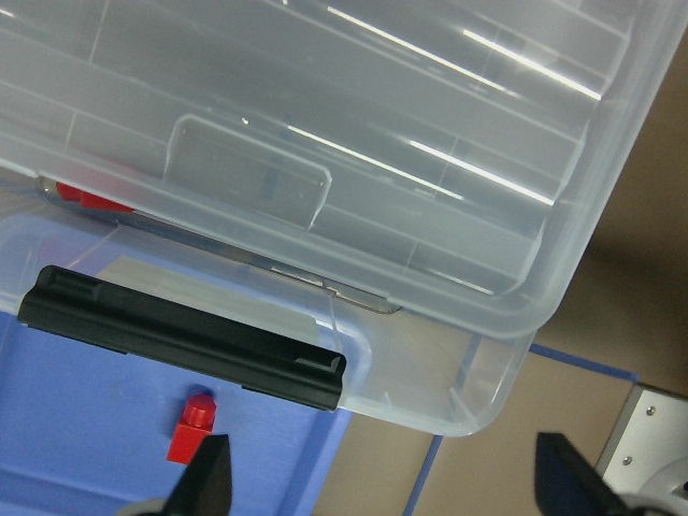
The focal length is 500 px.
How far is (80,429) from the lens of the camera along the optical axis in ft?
1.48

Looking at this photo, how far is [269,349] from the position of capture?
0.29m

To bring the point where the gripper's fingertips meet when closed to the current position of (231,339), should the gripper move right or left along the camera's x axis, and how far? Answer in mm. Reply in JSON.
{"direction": "left", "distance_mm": 78}

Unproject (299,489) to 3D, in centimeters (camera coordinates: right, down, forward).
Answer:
(-4.7, 22.3, 47.8)

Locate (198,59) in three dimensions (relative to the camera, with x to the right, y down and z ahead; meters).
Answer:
(-0.122, -0.161, 0.404)

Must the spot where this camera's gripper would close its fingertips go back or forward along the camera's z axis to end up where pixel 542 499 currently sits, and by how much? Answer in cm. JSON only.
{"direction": "back", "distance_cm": 1.9}

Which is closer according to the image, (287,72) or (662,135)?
(287,72)

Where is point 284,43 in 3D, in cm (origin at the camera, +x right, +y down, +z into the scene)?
(-5.3, -17.7, 41.2)

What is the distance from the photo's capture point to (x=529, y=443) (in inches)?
20.74

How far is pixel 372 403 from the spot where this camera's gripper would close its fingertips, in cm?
14.5

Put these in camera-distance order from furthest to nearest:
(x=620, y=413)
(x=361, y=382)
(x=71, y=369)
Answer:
(x=620, y=413)
(x=71, y=369)
(x=361, y=382)

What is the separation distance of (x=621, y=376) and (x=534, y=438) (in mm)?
113

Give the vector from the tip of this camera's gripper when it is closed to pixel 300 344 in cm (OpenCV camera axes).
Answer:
(-4.0, -0.7, 13.3)

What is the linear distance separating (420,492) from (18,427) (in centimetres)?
38.9

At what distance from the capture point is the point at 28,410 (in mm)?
441

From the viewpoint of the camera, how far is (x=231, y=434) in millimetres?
475

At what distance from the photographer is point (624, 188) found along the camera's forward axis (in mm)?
484

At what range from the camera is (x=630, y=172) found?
0.48 m

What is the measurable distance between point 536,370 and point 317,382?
1.015ft

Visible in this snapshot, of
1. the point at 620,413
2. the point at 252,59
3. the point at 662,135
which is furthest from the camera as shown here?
the point at 620,413

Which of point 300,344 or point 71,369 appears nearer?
point 300,344

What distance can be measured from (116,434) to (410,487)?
0.29 meters

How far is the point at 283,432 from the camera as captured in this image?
1.581 ft

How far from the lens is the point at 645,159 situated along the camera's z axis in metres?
0.48

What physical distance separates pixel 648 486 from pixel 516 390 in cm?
19.2

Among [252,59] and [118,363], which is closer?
[252,59]

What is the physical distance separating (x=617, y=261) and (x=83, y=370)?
51.9 centimetres
